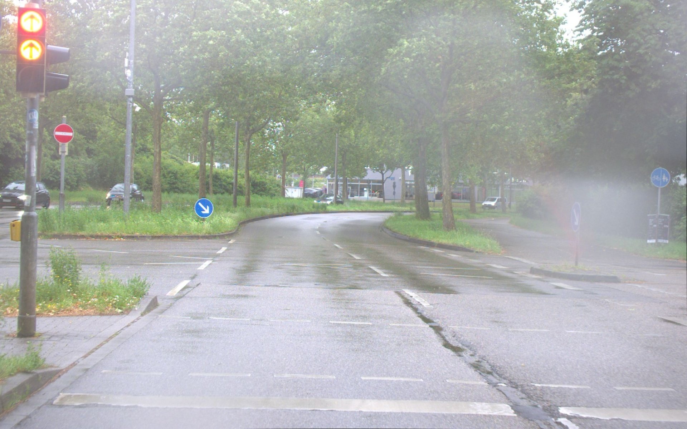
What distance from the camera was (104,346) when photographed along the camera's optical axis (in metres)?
11.6

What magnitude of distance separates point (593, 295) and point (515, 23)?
2321 cm

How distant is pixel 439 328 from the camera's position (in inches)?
563

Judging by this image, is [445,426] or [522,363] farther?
[522,363]

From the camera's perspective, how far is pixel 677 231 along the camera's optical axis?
37.6 meters

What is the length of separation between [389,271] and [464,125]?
28541 millimetres

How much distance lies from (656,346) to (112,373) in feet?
21.2

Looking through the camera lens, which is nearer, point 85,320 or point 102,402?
point 102,402

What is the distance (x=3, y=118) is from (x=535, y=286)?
54053mm

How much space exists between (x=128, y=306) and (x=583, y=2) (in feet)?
120

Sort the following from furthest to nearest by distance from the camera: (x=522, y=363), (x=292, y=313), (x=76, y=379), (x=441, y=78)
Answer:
(x=441, y=78) → (x=292, y=313) → (x=522, y=363) → (x=76, y=379)

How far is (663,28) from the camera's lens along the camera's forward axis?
46562 millimetres

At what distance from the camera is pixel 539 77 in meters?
43.3

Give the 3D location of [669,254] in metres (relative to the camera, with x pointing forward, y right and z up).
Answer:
(36.05, 9.66, -1.30)

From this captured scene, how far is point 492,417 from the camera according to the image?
28.5ft

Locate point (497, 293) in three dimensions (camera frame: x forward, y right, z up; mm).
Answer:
(19684, 2504, -1335)

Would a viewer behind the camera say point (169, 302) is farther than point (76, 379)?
Yes

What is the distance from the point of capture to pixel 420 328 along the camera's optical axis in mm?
14275

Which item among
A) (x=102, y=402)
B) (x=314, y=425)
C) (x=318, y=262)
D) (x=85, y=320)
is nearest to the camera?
(x=314, y=425)

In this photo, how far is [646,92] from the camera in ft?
151

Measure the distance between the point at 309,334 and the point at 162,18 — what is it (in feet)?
121

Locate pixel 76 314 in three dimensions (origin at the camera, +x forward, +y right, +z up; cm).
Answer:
(1407, -305, -119)

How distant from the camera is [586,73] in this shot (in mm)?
43459
